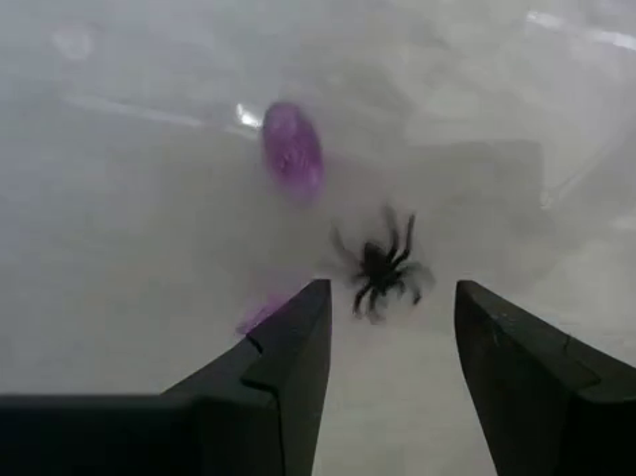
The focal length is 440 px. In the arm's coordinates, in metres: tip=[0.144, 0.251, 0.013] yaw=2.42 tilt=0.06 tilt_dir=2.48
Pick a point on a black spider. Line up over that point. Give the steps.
Black spider: at (385, 273)
Where the gripper would land: (392, 259)
Offset right in the image ~ -0.002 m
Offset up in the image ~ -0.005 m
Image right, in the arm's axes = (cos(yaw), sin(yaw)) = (cos(2.42), sin(2.42)) = (-0.751, 0.661)
Image up, in the arm's axes = (-sin(yaw), cos(yaw)) = (-0.661, -0.751)
Move = offset right * image right + offset up * image up = -0.002 * (-0.751, 0.661) + (-0.005) * (-0.661, -0.751) = (0.005, 0.002) m
Target = tip + move = (0.144, 0.251) + (0.005, 0.002) = (0.149, 0.253) m
Distance to move = sqrt(0.005**2 + 0.002**2) = 0.005 m
Lined up before the move (within 0.02 m)? 0.005 < 0.02, so yes
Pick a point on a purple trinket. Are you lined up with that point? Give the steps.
Purple trinket: at (292, 150)
Where the gripper would land: (392, 259)
Offset right in the image ~ -0.030 m
Offset up in the image ~ 0.034 m
Image right, in the arm's axes = (cos(yaw), sin(yaw)) = (cos(2.42), sin(2.42)) = (-0.751, 0.661)
Image up, in the arm's axes = (-sin(yaw), cos(yaw)) = (-0.661, -0.751)
Move = offset right * image right + offset up * image up = -0.030 * (-0.751, 0.661) + 0.034 * (-0.661, -0.751) = (0.000, -0.045) m
Target = tip + move = (0.144, 0.251) + (0.000, -0.045) = (0.144, 0.206) m
Distance to move = sqrt(0.000**2 + (-0.045)**2) = 0.045 m
Lined up (within 0.02 m)? 0.045 >= 0.02, so no
